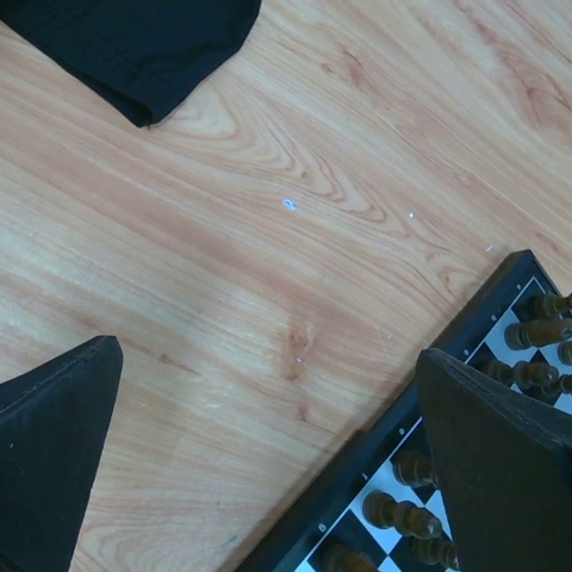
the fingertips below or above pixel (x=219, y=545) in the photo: Above.
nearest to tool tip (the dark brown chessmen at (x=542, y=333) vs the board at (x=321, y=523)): The board.
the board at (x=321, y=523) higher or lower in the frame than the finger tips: Lower.
